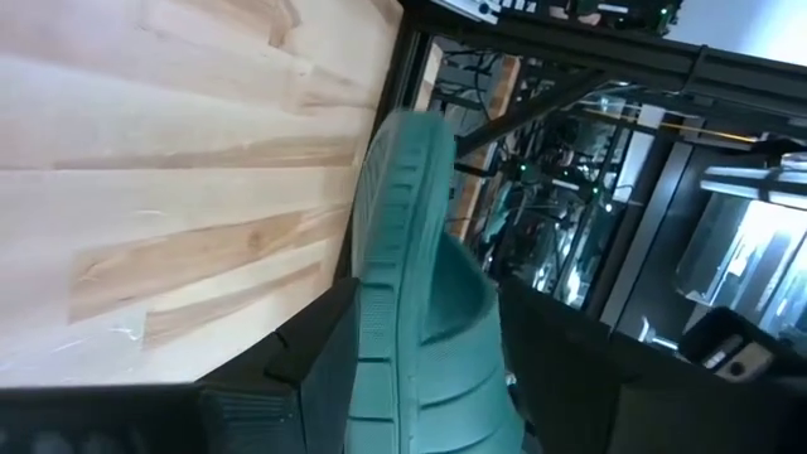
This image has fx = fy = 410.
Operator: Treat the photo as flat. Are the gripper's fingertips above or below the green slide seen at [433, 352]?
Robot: Above.
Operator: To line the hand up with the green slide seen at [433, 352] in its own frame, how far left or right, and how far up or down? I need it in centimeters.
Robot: Left 0.1 centimeters / down 2.7 centimeters.
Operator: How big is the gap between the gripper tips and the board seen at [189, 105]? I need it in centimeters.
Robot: Approx. 21.1 centimeters.
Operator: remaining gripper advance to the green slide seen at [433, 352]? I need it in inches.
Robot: Approx. 0.4 inches.
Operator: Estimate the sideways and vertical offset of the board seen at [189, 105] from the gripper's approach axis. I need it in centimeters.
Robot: Left 13.7 centimeters / up 3.6 centimeters.
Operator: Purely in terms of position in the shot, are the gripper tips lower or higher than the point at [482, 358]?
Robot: Higher.
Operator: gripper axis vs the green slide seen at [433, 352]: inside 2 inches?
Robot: Yes.
